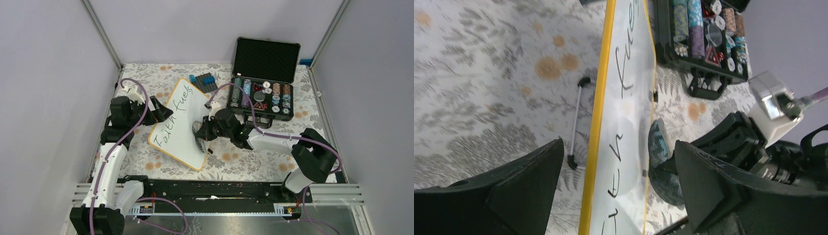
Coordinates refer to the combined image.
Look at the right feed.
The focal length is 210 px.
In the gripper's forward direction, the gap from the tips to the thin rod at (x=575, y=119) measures 146 millimeters.
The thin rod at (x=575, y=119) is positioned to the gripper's left.
